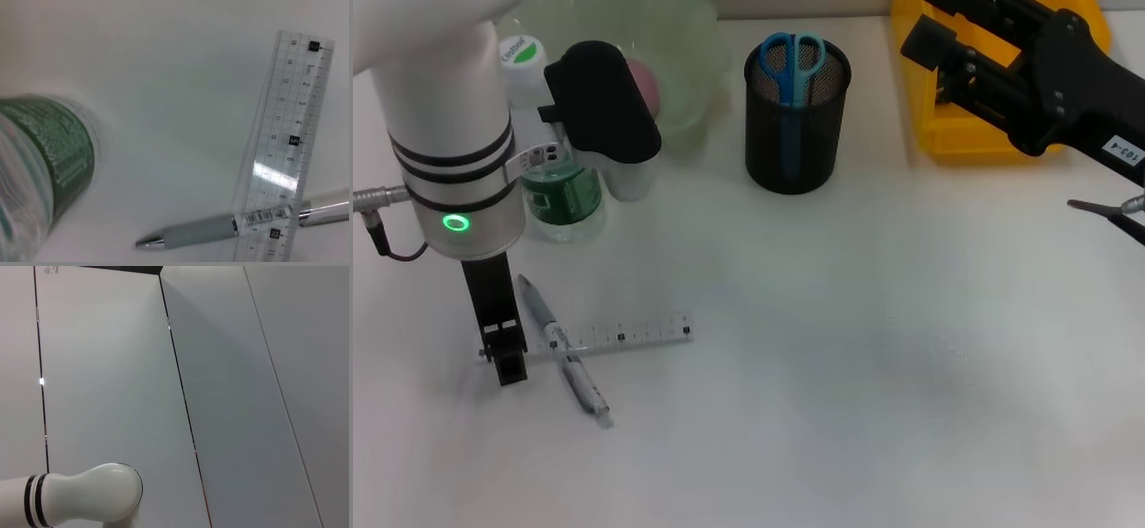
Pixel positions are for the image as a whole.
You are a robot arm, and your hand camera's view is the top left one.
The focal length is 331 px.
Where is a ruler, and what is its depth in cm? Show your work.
Location: (289, 147)
Endpoints: (256, 145), (310, 156)
Span in the image = √((310 − 256)² + (156 − 145)²) = 55 px
Physical span ≈ 3.0 cm
Distance from the camera = focal length × physical span ÷ span in the image = 331 × 3.0 ÷ 55 = 18.1 cm
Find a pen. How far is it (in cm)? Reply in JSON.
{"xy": [213, 229], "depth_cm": 18.1}
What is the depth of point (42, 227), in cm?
9.9
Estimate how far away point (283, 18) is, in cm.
17.1
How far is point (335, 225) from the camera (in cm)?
18.4
